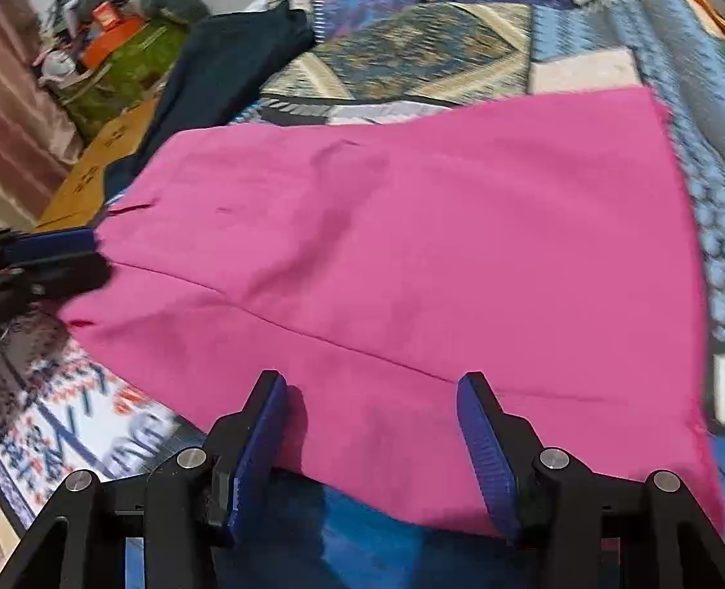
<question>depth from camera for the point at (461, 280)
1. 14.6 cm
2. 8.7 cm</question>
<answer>1</answer>
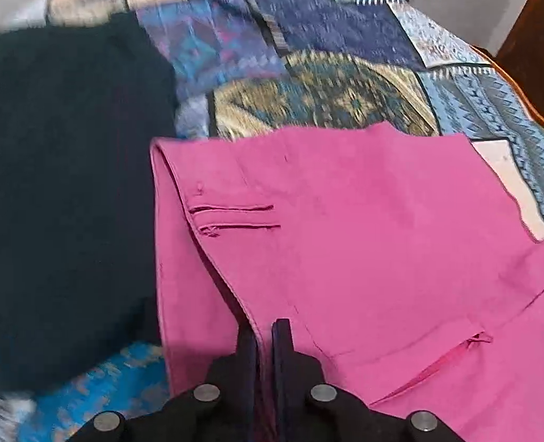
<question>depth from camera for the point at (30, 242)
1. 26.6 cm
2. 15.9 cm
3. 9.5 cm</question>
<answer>2</answer>
